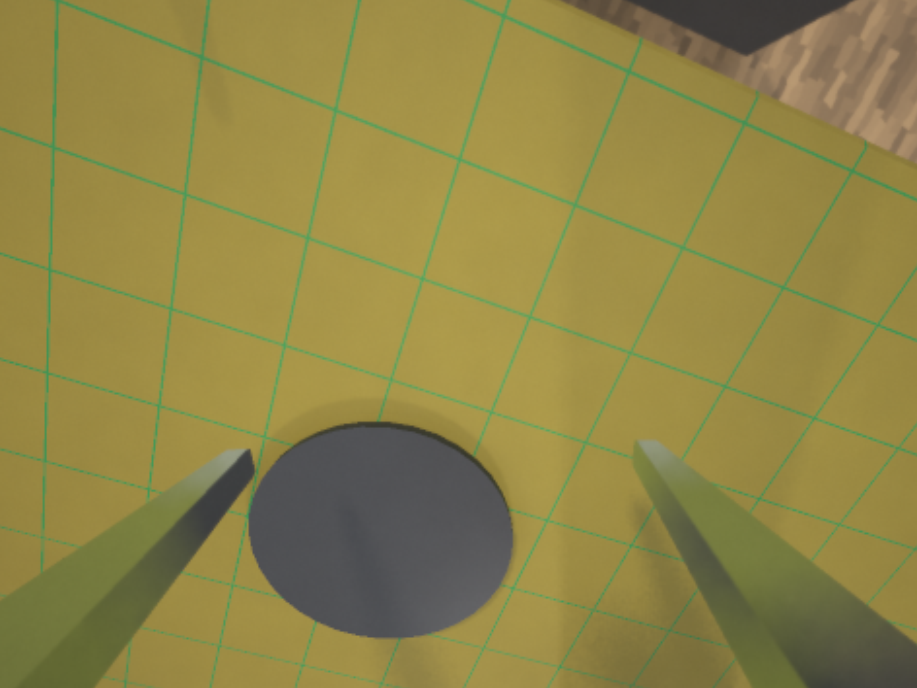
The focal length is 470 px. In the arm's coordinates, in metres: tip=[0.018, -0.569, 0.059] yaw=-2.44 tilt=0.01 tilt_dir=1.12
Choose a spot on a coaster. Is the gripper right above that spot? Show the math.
Coaster: at (381, 529)
Spot straight below the gripper: (452, 395)
Error right in the picture ≈ -0.027 m
Error up in the picture ≈ -0.049 m
Picture right, in the arm's axes = (cos(yaw), sin(yaw)) = (cos(-2.44), sin(-2.44)) = (-0.764, -0.645)
Picture up, in the arm's axes = (-sin(yaw), cos(yaw)) = (0.645, -0.764)
Move = error right × picture right + error up × picture up = -0.027 × (-0.764, -0.645) + (-0.049) × (0.645, -0.764) = (-0.011, 0.055) m
Goal = tip + move = (0.018, -0.569) + (-0.011, 0.055) = (0.007, -0.514) m
Length of the move = √((-0.011)² + 0.055²) = 0.056 m
Lined up (within 0.02 m)? 0.056 ≥ 0.02, so no
